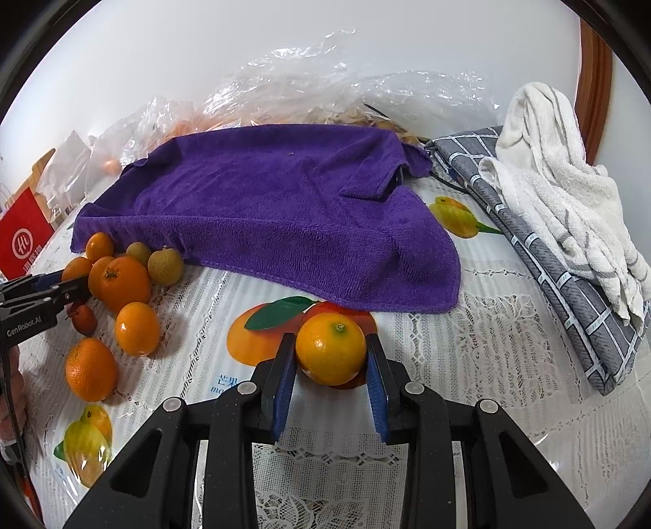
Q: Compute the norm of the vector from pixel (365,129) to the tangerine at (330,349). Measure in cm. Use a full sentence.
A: The real-world distance between pixel (365,129) and the tangerine at (330,349) is approximately 26.2 centimetres.
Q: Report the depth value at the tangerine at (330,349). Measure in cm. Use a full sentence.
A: The tangerine at (330,349) is at a depth of 9.8 centimetres.
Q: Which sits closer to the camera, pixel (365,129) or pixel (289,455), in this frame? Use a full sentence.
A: Between pixel (365,129) and pixel (289,455), the one that comes first in depth is pixel (289,455).
